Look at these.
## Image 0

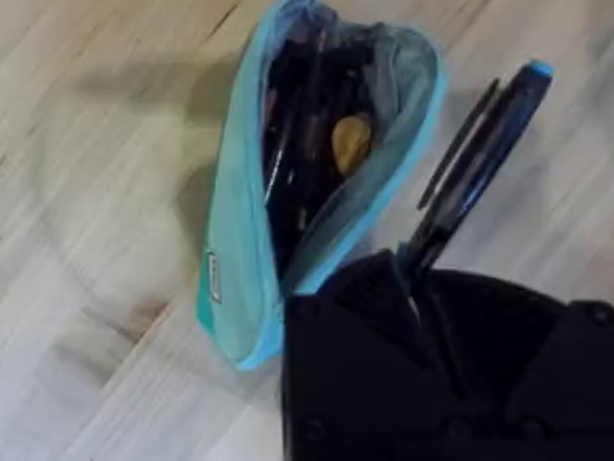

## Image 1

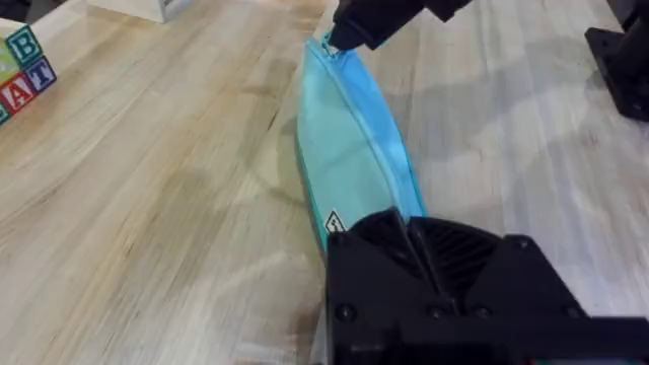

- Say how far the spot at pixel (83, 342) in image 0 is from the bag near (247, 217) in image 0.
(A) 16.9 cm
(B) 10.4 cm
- A
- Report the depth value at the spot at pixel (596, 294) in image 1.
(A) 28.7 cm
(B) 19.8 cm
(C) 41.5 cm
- A
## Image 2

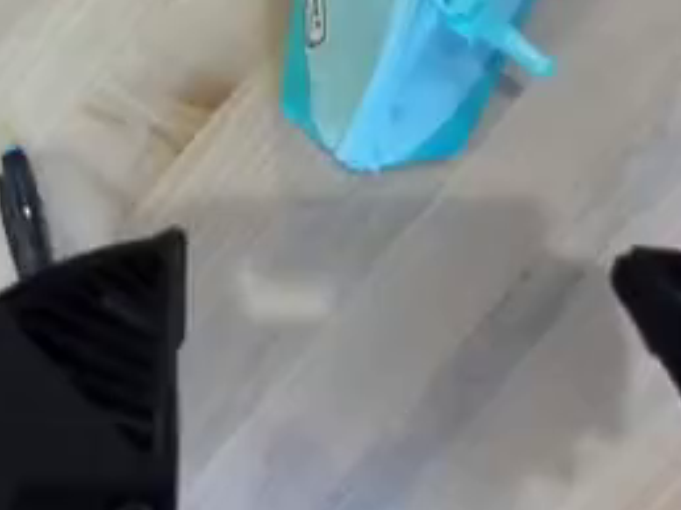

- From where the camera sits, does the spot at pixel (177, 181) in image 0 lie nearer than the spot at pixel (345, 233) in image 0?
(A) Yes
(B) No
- B
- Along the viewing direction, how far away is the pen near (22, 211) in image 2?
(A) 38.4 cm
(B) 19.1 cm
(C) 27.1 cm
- A
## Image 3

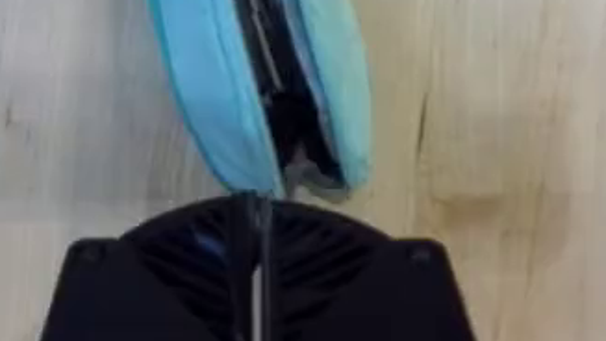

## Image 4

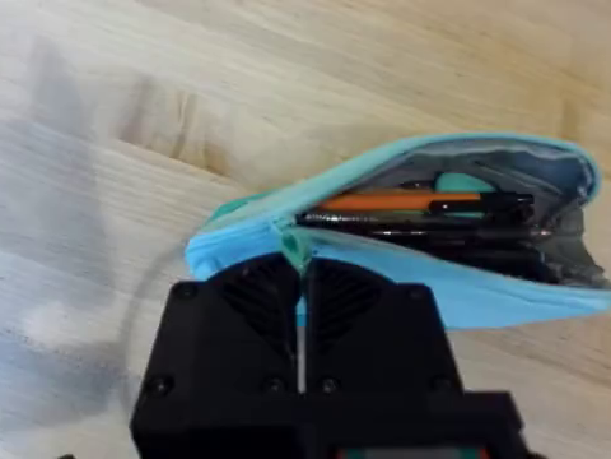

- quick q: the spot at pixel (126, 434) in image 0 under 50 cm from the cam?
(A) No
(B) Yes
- B
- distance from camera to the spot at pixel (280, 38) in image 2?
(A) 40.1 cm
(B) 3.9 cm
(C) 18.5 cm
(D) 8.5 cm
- A
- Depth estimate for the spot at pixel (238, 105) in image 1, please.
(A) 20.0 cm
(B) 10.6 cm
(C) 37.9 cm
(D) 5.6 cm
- C
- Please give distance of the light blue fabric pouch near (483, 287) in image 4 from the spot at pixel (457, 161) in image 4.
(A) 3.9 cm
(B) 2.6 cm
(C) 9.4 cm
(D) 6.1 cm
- C
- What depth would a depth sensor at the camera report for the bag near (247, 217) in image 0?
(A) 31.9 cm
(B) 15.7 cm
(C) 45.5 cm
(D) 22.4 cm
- A
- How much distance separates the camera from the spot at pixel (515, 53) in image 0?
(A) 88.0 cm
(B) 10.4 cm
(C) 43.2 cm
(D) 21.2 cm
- C
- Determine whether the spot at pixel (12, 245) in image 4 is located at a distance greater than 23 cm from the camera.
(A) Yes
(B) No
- A
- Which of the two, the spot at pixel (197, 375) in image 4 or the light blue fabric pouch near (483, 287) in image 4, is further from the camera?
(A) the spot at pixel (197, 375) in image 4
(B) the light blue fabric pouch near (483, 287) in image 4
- B
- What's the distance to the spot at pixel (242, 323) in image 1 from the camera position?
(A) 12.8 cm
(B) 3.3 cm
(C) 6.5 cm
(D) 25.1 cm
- D
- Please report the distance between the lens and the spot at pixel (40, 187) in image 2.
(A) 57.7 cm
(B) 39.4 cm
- B
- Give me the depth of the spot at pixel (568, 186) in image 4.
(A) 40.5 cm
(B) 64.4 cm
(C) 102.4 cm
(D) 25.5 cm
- D
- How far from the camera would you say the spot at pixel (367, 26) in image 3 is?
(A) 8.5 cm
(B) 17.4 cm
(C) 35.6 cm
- C
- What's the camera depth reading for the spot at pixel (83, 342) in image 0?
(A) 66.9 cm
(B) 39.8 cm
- B
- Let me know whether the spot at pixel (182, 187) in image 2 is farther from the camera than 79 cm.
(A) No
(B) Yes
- A
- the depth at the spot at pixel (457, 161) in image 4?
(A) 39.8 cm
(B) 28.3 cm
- B
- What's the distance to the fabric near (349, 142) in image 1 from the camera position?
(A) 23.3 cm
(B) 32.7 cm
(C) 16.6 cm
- A
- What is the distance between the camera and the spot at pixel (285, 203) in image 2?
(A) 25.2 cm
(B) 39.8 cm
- B
